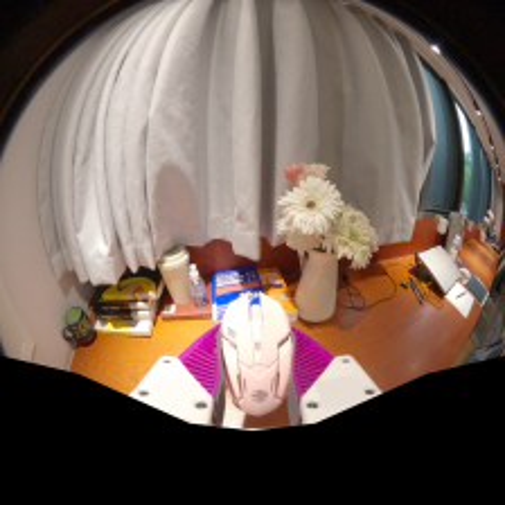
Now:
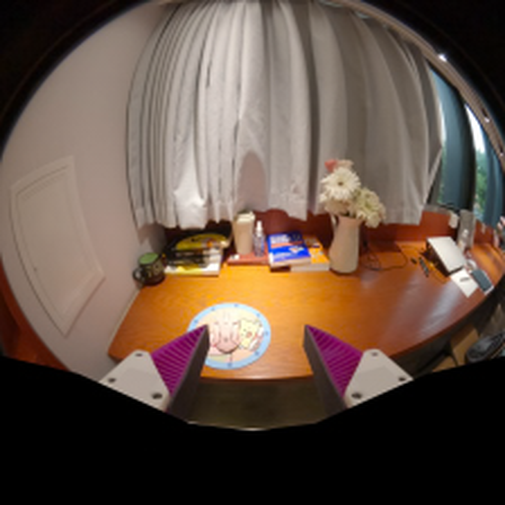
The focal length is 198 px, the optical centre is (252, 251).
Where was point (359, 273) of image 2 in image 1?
[338, 319]
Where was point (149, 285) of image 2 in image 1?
[82, 345]
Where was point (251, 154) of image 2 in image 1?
[169, 168]
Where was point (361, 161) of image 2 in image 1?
[338, 164]
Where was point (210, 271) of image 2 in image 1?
[140, 332]
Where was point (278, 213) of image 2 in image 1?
[223, 244]
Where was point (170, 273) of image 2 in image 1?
[100, 331]
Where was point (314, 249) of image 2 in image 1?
[275, 290]
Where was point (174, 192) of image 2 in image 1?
[78, 236]
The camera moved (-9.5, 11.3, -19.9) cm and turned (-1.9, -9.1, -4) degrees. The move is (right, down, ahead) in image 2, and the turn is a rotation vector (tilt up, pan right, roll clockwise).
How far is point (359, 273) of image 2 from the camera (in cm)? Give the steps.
Match in image 1: (338, 319)
Lens distortion: too large to triangulate
Depth by eye ≈ 66.3 cm
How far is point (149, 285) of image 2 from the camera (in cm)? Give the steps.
Match in image 1: (82, 345)
Lens distortion: too large to triangulate
Depth by eye ≈ 65.5 cm
